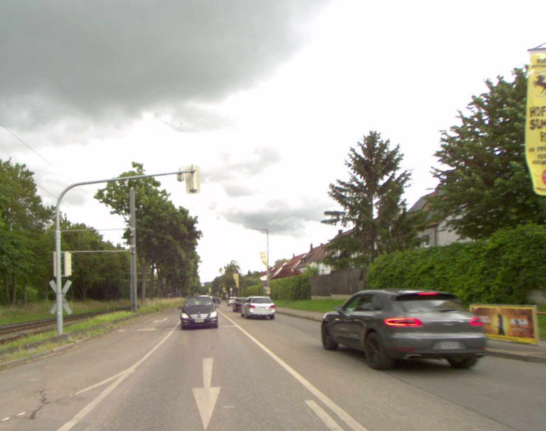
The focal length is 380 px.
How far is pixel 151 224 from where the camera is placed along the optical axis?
3467cm

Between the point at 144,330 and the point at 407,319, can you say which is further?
the point at 144,330

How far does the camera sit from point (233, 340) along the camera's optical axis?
12.9 metres

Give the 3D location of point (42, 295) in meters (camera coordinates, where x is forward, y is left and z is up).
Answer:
(44.61, 30.32, -9.95)

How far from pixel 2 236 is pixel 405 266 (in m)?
27.5

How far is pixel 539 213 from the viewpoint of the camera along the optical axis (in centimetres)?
1887

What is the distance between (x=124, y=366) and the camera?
812 centimetres

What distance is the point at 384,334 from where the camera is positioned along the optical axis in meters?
7.23

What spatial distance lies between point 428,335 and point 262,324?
15145 millimetres

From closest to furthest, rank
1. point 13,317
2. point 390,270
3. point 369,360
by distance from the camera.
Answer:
point 369,360
point 390,270
point 13,317

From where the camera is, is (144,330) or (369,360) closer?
(369,360)

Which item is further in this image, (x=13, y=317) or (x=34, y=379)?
(x=13, y=317)

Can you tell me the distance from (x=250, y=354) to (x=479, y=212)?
13585 millimetres

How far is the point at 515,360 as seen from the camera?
19.0 ft

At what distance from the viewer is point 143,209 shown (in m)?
36.8

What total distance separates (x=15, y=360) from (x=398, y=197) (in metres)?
28.6

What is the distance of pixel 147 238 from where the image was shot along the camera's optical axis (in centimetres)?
3410

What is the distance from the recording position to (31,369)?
8.00 meters

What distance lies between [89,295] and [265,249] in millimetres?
39703

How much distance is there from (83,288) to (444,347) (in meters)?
67.8

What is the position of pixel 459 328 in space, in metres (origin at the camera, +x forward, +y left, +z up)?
(5.94, -2.67, -1.70)

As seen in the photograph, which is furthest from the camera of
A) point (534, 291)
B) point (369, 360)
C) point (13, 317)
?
point (13, 317)

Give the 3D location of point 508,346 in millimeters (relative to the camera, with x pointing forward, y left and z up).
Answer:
(5853, -3296, -1906)
